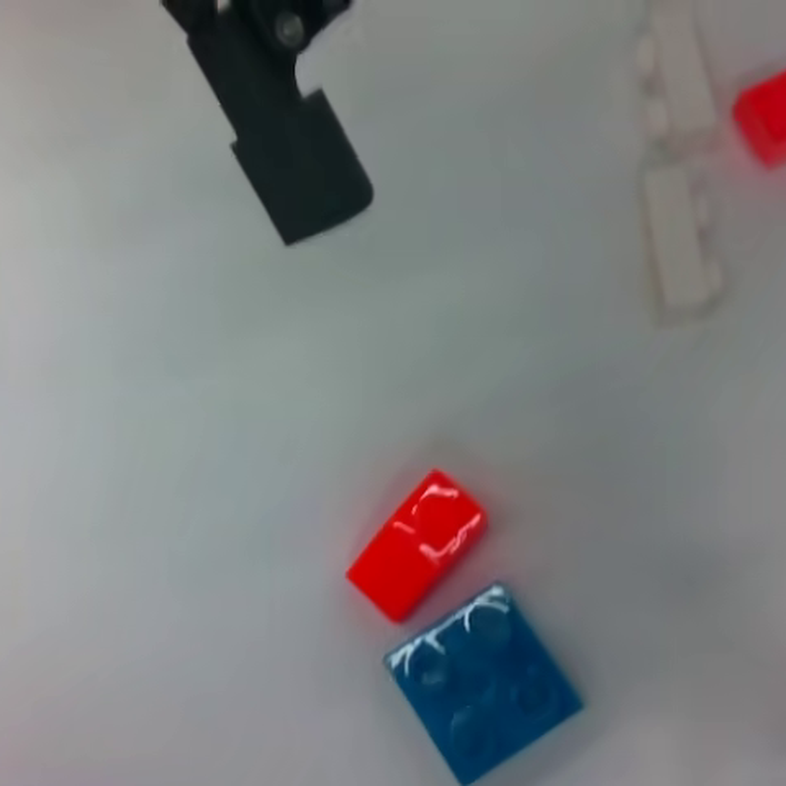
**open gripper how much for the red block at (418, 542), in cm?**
1.6 cm.

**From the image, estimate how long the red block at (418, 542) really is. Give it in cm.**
3.1 cm.

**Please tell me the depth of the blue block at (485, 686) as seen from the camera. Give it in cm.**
21.0 cm.

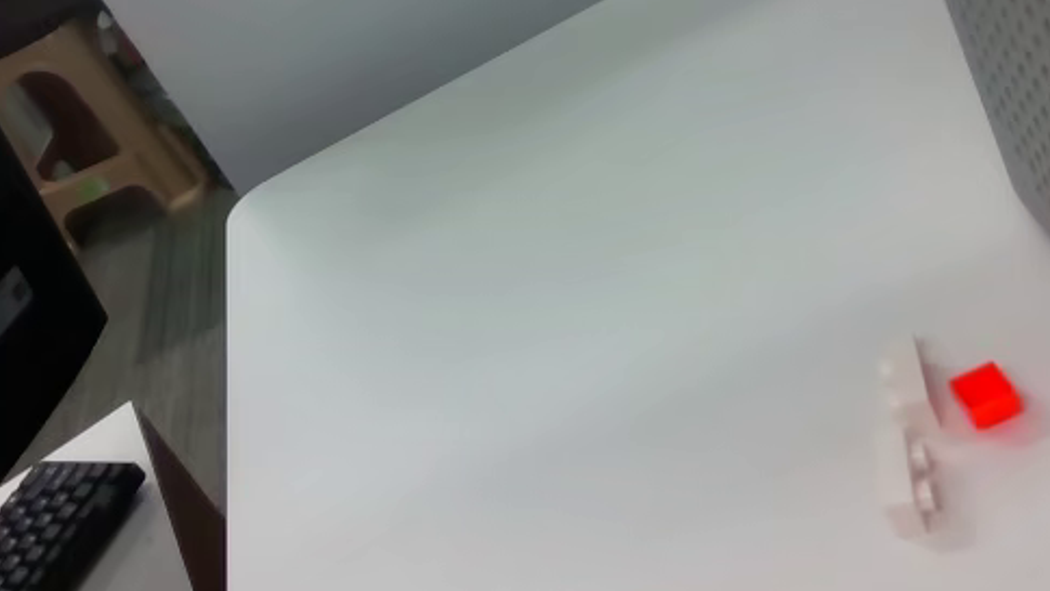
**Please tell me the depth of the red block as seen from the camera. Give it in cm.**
41.1 cm.

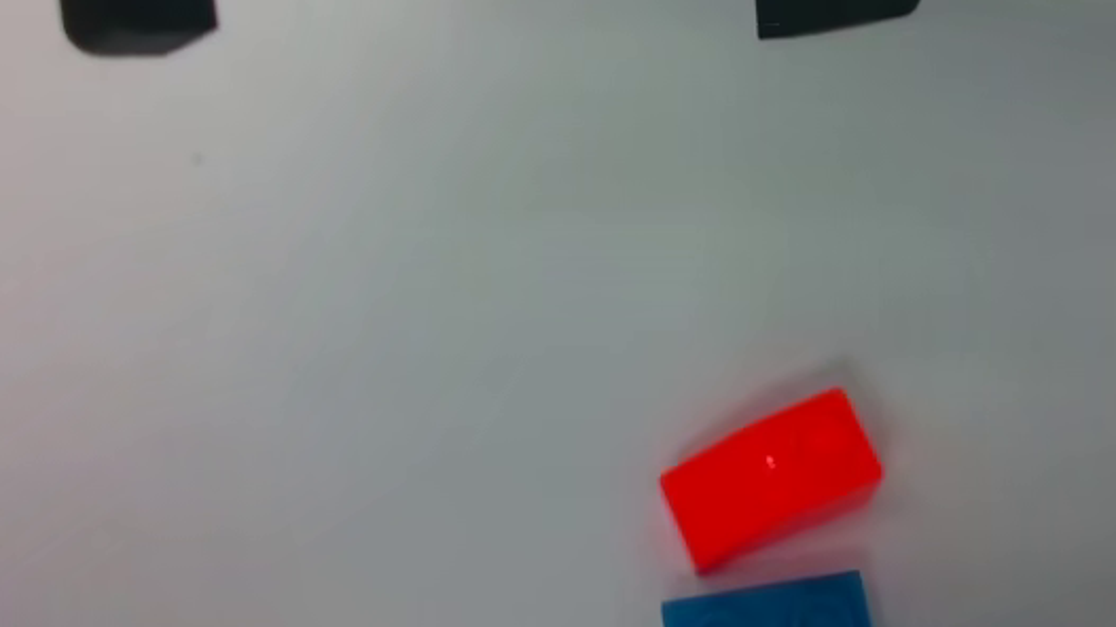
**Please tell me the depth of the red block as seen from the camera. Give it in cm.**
19.2 cm.

